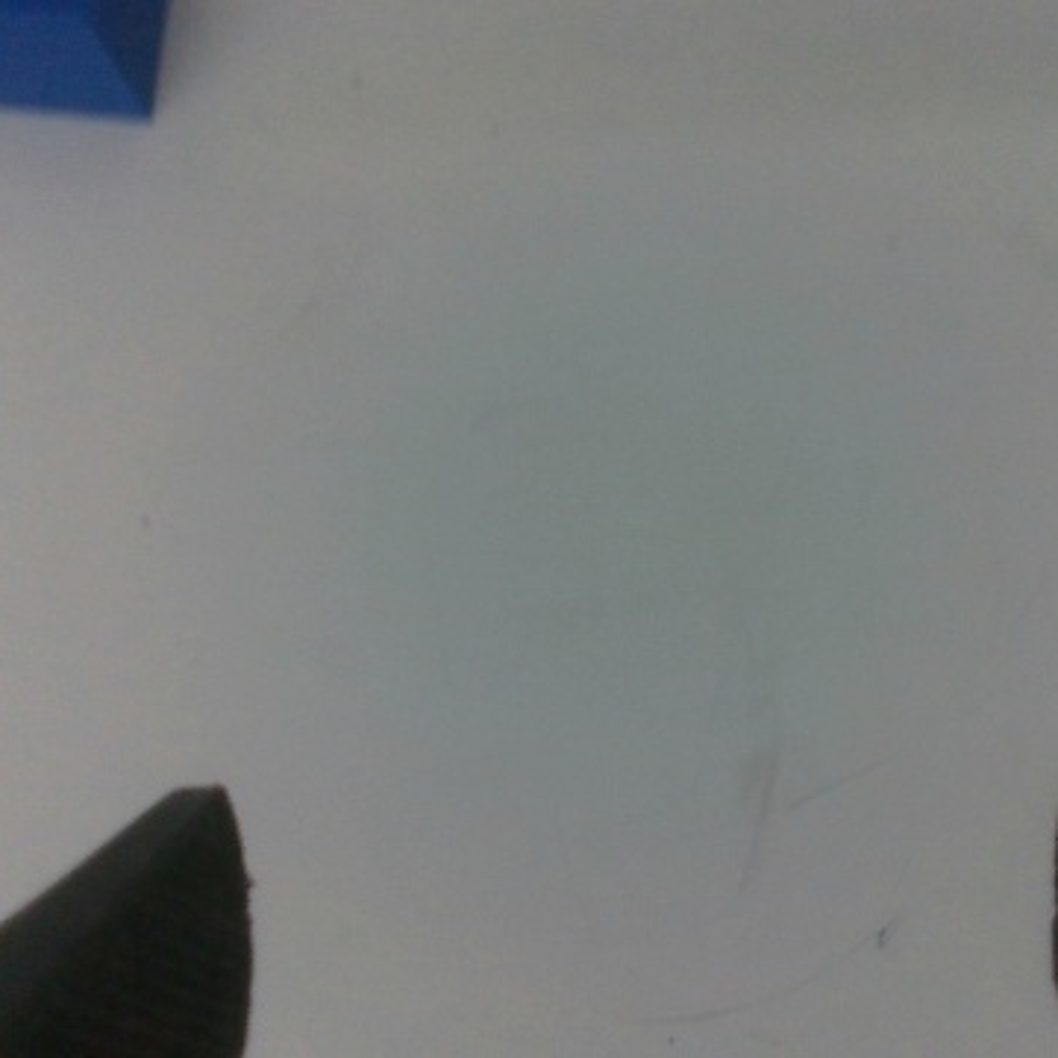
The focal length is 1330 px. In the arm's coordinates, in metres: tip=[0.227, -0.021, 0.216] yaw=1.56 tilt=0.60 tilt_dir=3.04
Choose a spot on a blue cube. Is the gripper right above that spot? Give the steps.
Blue cube: pixel (10, 54)
Spot straight below the gripper: (608, 836)
Error right in the image ≈ -0.130 m
Error up in the image ≈ 0.182 m
Image right, in the arm's axes = (cos(yaw), sin(yaw)) = (cos(1.56), sin(1.56)) = (0.011, 1.000)
Image up, in the arm's axes = (-sin(yaw), cos(yaw)) = (-1.000, 0.011)
Move = error right × image right + error up × image up = -0.130 × (0.011, 1.000) + 0.182 × (-1.000, 0.011) = (-0.183, -0.128) m
Target = tip + move = (0.227, -0.021) + (-0.183, -0.128) = (0.044, -0.149) m
Length of the move = √((-0.183)² + (-0.128)²) = 0.223 m
Lined up (within 0.02 m)? 0.223 ≥ 0.02, so no
